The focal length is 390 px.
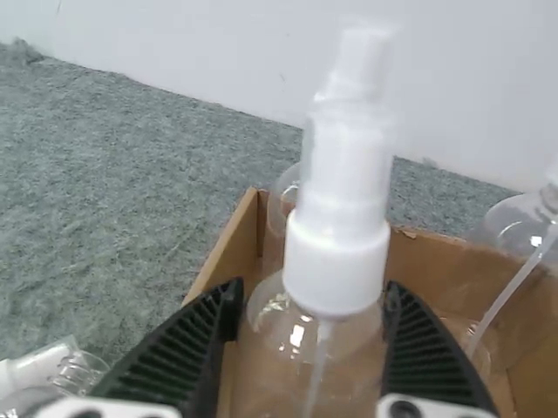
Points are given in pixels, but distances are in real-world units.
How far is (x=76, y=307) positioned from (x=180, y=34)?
25.8 cm

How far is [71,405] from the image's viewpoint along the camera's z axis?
70mm

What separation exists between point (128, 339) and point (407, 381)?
0.541ft

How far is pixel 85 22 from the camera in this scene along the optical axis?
15.00 inches

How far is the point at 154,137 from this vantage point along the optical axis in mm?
338

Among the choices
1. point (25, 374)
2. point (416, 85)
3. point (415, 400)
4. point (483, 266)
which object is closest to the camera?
point (415, 400)

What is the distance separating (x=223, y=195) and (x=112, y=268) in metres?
0.096

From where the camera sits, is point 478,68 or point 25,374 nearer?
point 25,374

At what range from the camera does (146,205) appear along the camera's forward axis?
27.8cm

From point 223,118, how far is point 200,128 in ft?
0.094

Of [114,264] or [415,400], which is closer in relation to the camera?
[415,400]

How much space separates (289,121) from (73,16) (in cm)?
23.3

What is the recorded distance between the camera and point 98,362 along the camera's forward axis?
193mm

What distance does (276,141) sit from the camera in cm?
36.2

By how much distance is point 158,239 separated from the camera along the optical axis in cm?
25.7

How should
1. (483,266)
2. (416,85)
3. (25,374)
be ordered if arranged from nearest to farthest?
(25,374) → (483,266) → (416,85)

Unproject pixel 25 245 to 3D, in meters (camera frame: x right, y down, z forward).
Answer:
(-0.158, 0.021, 0.238)

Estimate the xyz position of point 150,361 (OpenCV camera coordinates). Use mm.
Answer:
(-31, 34, 89)

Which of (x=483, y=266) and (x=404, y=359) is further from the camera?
(x=483, y=266)

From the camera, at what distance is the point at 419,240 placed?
217 millimetres

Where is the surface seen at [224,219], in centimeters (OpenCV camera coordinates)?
(-4.5, 0.7, 28.0)

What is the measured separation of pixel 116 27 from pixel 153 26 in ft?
0.136

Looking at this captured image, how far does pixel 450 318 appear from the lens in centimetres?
23.5
